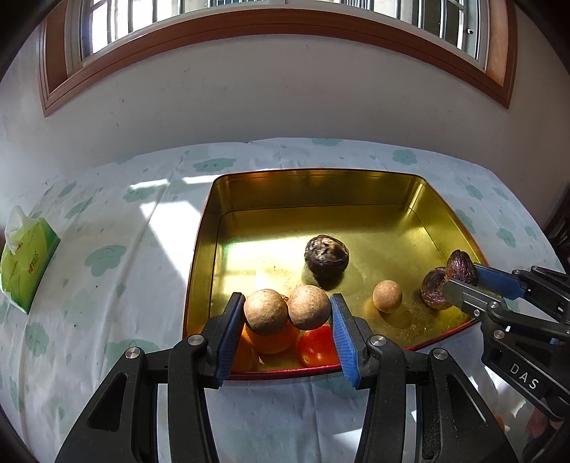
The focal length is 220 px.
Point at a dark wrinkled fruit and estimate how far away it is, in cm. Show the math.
Position in the image: (326, 256)
Endpoints: (316, 236), (337, 276)
Size in the image = sqrt((337 - 316)^2 + (276 - 236)^2) = 45 px
True size: about 3.8 cm
Distance = focal length * true size / size in the image = 220 * 3.8 / 45 = 18.6 cm
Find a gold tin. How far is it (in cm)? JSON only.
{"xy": [321, 189], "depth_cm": 22.9}
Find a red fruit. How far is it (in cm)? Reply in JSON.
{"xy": [315, 347], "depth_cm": 12.1}
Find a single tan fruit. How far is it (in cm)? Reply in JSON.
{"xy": [387, 296], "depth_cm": 15.2}
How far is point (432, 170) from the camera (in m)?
0.337
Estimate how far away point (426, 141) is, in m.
0.487
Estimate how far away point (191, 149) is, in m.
0.350
